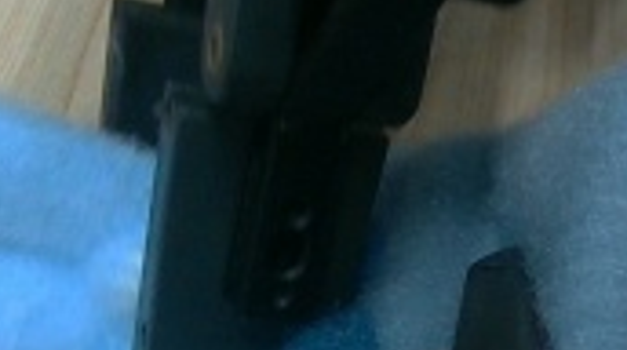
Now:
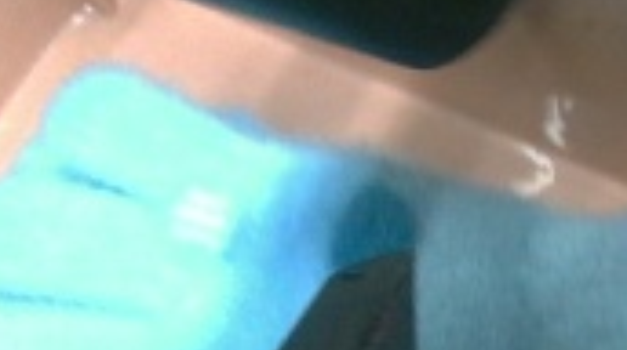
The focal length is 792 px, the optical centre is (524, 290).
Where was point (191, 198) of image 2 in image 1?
moved
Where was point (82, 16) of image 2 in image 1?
out of view
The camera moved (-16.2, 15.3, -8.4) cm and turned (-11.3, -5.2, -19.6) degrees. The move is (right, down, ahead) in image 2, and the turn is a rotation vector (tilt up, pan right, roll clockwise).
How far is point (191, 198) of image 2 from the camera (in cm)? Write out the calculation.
Match in image 1: it moved, so can't triangulate
Depth ≈ 12.0 cm
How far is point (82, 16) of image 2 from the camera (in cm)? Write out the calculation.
Match in image 1: out of view, so can't triangulate
Depth ≈ 22.1 cm
